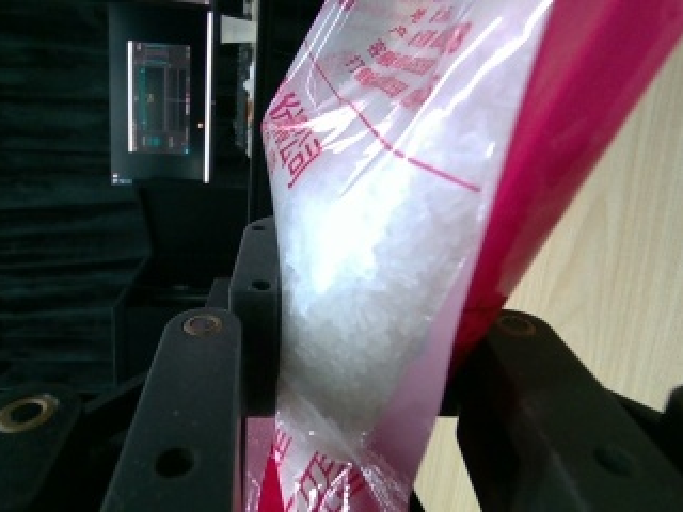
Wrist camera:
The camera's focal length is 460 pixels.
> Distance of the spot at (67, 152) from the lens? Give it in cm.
197.9 cm or so.
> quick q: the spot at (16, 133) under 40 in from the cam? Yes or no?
No
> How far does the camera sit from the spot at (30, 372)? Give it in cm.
I'd estimate 222.5 cm.
